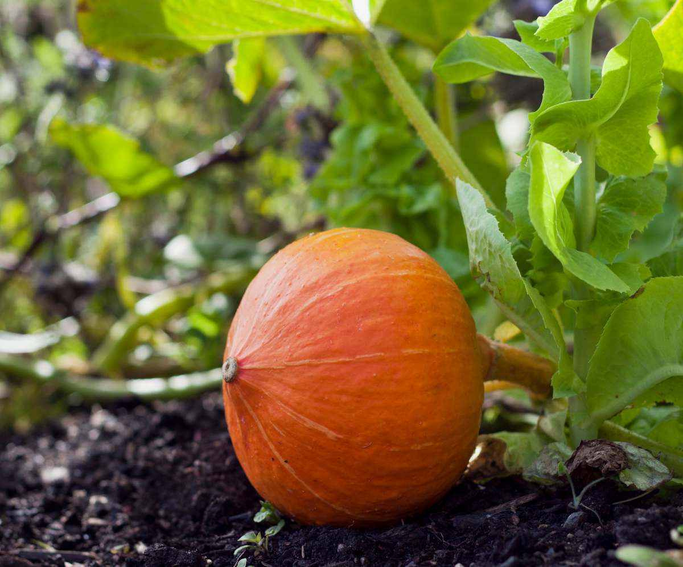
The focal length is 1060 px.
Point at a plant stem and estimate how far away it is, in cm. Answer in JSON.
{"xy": [583, 219], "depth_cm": 60.7}
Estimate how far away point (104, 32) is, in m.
0.792
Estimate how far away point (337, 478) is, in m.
0.591
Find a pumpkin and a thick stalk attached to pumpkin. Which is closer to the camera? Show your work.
Pumpkin: pixel (352, 380), depth ~ 58.2 cm
Thick stalk attached to pumpkin: pixel (513, 368), depth ~ 66.7 cm
Depths: 58.2 < 66.7
Closer: pumpkin
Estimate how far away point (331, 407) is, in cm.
58.3
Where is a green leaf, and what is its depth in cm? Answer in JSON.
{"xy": [499, 268], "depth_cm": 58.3}
